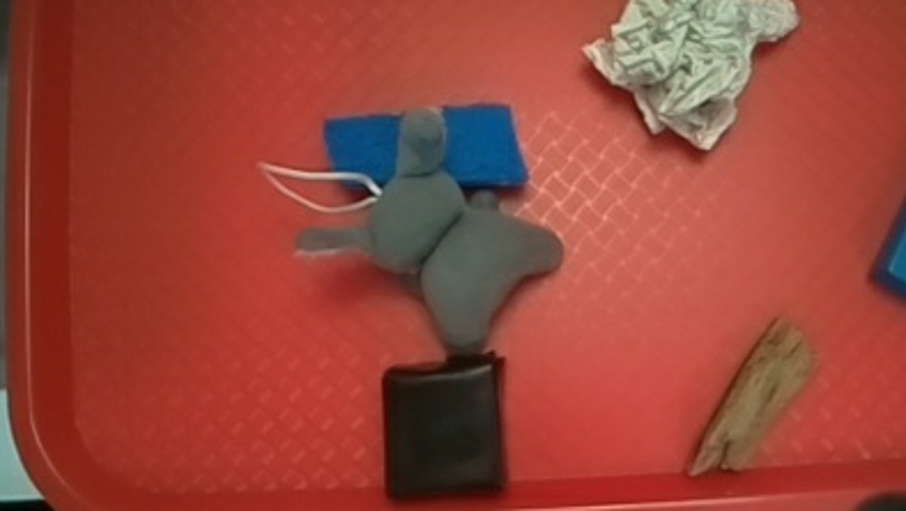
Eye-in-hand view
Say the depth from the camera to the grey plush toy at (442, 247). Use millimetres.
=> 257
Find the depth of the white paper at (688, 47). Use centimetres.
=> 26.9
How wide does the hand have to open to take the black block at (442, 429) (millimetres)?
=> 41
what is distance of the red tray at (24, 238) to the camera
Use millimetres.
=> 267
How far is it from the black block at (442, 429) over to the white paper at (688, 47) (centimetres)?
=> 16.1
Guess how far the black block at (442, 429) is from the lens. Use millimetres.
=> 262
